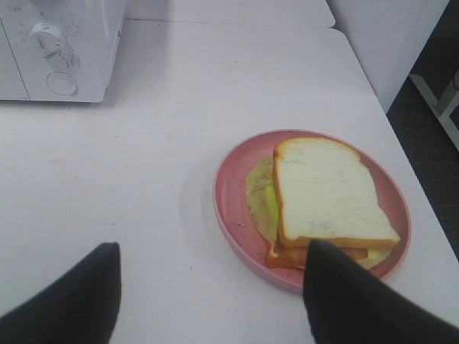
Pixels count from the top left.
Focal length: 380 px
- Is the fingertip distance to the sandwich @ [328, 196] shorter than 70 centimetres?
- Yes
